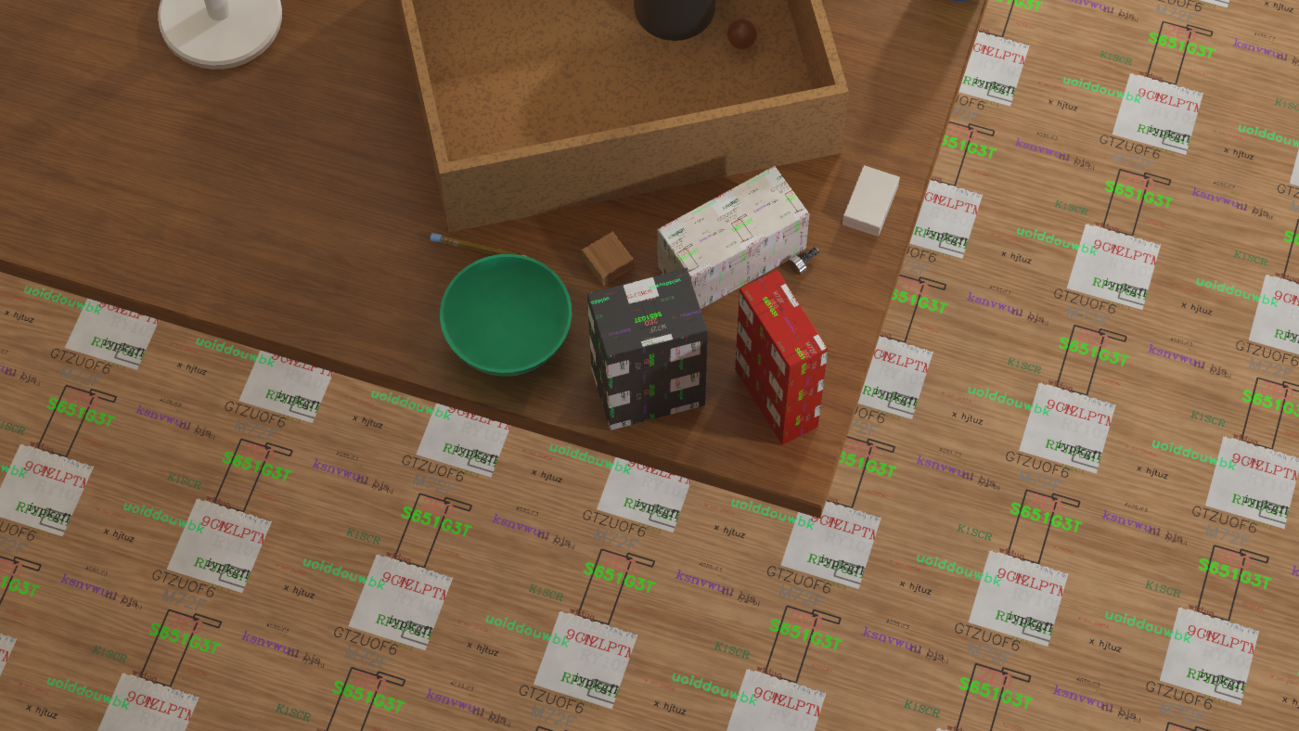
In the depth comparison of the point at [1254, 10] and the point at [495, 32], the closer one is the point at [495, 32].
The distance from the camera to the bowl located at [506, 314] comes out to 2.67 m.
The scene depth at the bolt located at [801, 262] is 2.67 m.
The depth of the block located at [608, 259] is 2.67 m.
